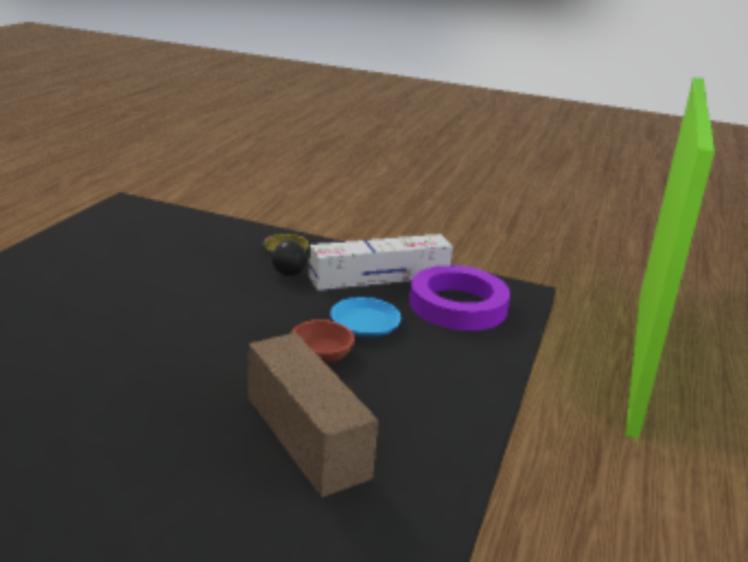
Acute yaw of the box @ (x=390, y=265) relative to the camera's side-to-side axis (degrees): 20 deg
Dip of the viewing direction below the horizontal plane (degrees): 27 deg
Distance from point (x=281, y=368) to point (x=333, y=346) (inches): 5.7 in
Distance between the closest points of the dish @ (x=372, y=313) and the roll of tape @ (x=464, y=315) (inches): 1.1 in
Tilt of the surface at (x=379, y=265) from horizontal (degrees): 90 deg
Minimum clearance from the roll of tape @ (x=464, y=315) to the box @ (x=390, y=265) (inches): 0.5 in
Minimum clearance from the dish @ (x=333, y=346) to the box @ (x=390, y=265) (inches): 4.0 in
